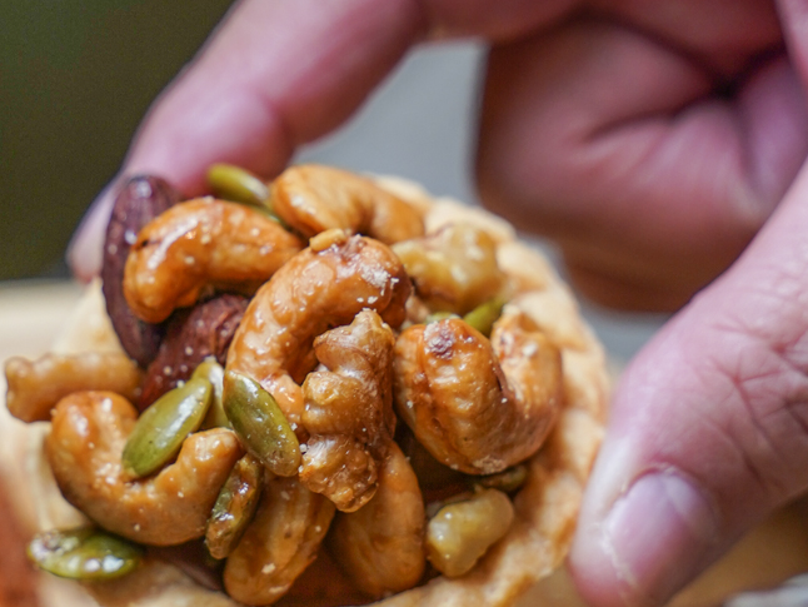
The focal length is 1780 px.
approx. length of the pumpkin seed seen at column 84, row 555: 12 millimeters
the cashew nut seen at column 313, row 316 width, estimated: 15 millimeters
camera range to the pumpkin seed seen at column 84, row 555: 187 millimeters
